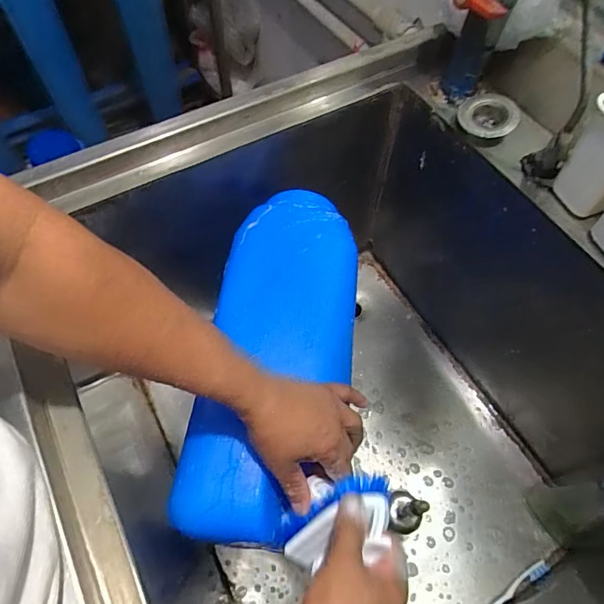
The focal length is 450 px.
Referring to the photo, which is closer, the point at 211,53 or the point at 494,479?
the point at 494,479

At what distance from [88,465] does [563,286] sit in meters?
0.871

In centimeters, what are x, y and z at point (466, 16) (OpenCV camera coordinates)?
(19.8, -34.3, 54.3)

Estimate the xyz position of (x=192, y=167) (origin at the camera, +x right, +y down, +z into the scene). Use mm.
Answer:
(-133, -164, 550)

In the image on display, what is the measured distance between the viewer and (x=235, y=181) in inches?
24.07

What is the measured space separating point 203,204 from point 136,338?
0.325 m

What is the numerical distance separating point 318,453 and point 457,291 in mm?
668

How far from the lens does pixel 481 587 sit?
26.48 inches

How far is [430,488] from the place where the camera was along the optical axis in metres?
0.743

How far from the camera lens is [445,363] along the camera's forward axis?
863 mm

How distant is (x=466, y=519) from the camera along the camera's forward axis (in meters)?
0.723

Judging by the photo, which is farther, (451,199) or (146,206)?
(451,199)

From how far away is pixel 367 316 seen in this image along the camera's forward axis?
3.024 ft

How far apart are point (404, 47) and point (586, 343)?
655 millimetres

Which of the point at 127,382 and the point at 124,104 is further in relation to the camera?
the point at 124,104

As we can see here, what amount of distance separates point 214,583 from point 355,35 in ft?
3.681

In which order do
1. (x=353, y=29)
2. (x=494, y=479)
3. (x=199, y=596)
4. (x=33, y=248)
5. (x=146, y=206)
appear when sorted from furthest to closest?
1. (x=353, y=29)
2. (x=494, y=479)
3. (x=199, y=596)
4. (x=146, y=206)
5. (x=33, y=248)

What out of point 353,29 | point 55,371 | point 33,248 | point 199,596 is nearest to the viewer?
point 33,248

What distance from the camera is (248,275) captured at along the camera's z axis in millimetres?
560

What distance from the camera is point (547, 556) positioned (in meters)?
0.698

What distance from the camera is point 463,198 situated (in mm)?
851

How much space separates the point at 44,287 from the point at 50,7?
109.4 cm

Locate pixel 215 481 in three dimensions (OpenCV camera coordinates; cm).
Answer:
(-8.1, 16.8, 42.3)
